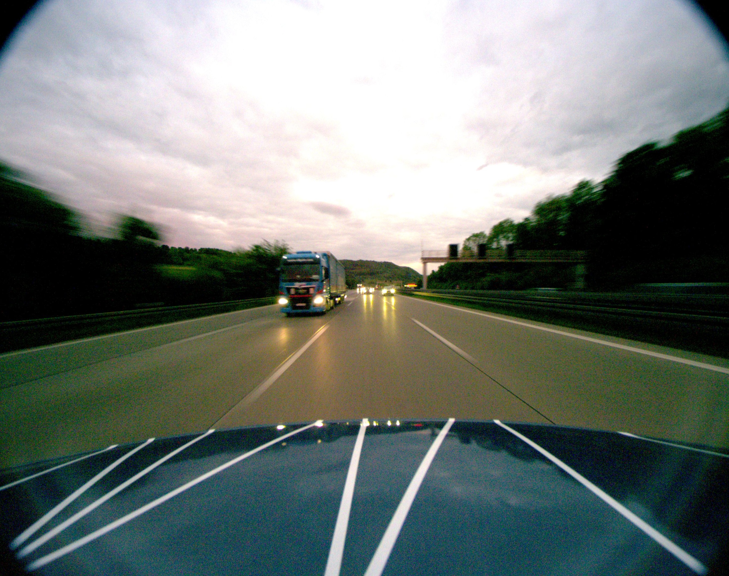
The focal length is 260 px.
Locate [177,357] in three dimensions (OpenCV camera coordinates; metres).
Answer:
(-4.86, 1.71, 6.60)

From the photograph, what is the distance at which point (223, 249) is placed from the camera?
1130 inches

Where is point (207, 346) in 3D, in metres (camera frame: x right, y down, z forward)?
(-4.81, 1.68, 7.79)

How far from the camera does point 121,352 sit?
7.15m

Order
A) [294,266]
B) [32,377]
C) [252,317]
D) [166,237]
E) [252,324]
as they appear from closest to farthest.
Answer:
1. [32,377]
2. [252,324]
3. [294,266]
4. [252,317]
5. [166,237]

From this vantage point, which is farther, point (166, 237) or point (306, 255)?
point (166, 237)

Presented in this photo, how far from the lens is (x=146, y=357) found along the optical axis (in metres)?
6.69

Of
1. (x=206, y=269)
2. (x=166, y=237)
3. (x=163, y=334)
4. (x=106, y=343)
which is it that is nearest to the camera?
(x=106, y=343)

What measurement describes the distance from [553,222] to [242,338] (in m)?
66.5

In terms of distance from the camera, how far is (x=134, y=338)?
368 inches

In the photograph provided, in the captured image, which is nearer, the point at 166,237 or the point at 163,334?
the point at 163,334

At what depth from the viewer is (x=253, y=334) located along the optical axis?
31.6 ft

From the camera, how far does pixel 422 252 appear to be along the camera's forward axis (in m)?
38.8

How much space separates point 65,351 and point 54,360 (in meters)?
1.30

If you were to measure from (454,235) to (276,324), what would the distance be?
3170cm

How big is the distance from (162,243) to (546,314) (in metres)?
22.9

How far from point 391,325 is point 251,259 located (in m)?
28.9

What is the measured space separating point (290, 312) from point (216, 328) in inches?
150

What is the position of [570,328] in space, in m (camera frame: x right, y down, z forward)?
(6.97, 1.27, 8.73)

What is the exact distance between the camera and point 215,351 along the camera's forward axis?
7157 mm

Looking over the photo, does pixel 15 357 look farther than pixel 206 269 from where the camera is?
No

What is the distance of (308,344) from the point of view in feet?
25.4

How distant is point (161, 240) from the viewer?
56.8 feet
